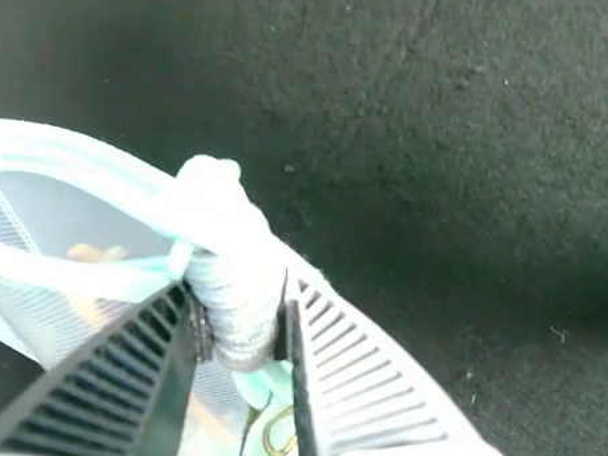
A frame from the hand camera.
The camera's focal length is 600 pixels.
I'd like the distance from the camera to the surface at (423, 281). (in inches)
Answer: 11.9 inches.
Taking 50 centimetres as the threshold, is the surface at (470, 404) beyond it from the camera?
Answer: no
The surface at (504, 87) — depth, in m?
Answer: It's roughly 0.293 metres from the lens.
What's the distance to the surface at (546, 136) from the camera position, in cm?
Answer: The camera is 29.0 centimetres from the surface at (546, 136).
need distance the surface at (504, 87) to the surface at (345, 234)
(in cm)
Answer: About 10.4 centimetres.
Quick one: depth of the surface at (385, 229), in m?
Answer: 0.305 metres.
